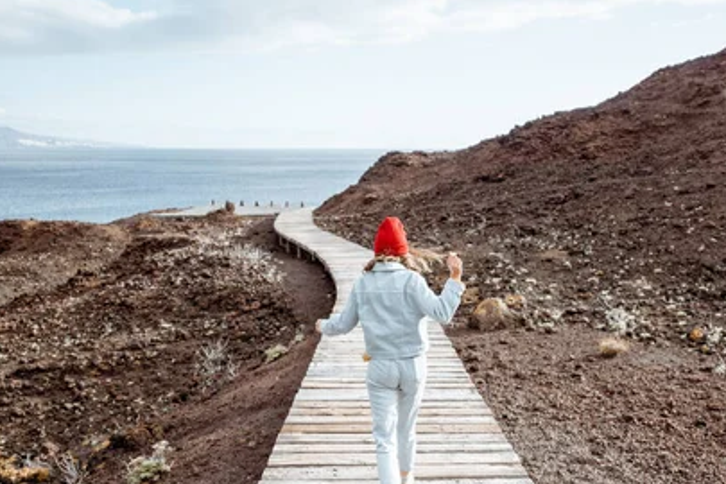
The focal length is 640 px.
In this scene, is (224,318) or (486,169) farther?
(486,169)

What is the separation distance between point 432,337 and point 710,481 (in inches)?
150

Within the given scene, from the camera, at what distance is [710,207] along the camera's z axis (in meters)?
13.3

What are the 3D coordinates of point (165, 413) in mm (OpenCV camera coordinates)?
(-2586, 2260, 8538)

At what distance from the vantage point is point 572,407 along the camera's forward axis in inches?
237

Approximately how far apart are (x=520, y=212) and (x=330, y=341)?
1077 cm

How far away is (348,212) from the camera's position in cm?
2575

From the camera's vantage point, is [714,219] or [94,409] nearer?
[94,409]

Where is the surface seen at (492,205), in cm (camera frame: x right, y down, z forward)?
(385, -109, 1884)

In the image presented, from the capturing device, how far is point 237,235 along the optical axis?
900 inches

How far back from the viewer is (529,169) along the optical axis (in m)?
22.4

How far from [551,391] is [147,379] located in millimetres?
6284

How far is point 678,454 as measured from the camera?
16.5 feet

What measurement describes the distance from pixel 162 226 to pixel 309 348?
19.4 m

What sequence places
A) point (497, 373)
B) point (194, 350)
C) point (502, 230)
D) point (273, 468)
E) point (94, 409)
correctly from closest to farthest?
point (273, 468) → point (497, 373) → point (94, 409) → point (194, 350) → point (502, 230)

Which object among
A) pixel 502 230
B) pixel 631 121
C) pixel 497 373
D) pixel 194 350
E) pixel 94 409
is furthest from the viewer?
pixel 631 121

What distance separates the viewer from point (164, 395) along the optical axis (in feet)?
30.5

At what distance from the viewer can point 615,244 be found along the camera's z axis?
502 inches

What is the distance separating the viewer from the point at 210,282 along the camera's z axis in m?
14.2

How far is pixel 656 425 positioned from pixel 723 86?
65.9 ft

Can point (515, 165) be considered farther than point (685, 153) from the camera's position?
Yes

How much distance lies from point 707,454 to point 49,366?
9.31 meters

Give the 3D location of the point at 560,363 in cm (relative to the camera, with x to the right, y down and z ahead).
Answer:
(228, 140, 724)
